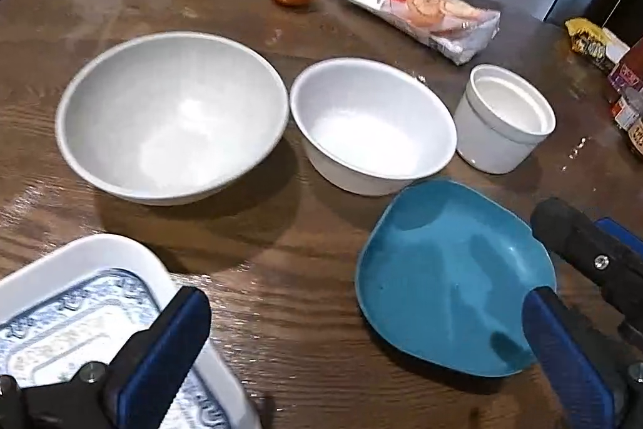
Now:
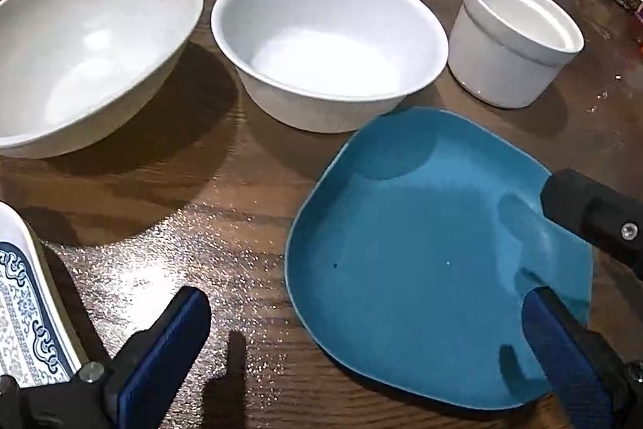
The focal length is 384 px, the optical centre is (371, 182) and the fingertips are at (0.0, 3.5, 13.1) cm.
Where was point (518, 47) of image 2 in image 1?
[506, 133]
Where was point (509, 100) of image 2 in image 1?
[496, 168]
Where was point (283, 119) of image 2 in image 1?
[337, 184]
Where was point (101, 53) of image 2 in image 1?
[196, 122]
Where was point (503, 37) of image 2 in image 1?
[494, 125]
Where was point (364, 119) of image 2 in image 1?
[399, 187]
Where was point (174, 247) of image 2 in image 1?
[264, 276]
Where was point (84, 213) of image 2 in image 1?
[187, 248]
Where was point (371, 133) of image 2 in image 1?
[405, 198]
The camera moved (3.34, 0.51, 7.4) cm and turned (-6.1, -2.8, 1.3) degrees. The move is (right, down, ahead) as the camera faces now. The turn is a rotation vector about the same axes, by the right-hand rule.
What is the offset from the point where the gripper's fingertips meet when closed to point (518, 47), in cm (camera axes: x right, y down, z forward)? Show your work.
Same point in image 1: (506, 133)
Lens distortion: too large to triangulate
Estimated depth ≈ 19.3 cm
Right of the camera ≈ 8.2 cm
Down from the camera ≈ -7.5 cm
Offset = (right, down, depth) − fingertips = (8.2, -7.5, 19.3) − (0.0, 3.5, 13.1) = (8.2, -11.0, 6.2) cm
Between the fingers? no
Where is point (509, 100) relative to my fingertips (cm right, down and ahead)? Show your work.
Same point in image 1: (496, 168)
Lens distortion: too large to triangulate
Estimated depth ≈ 23.1 cm
Right of the camera ≈ 8.9 cm
Down from the camera ≈ -5.2 cm
Offset = (right, down, depth) − fingertips = (8.9, -5.2, 23.1) − (0.0, 3.5, 13.1) = (8.9, -8.7, 10.0) cm
Between the fingers? no
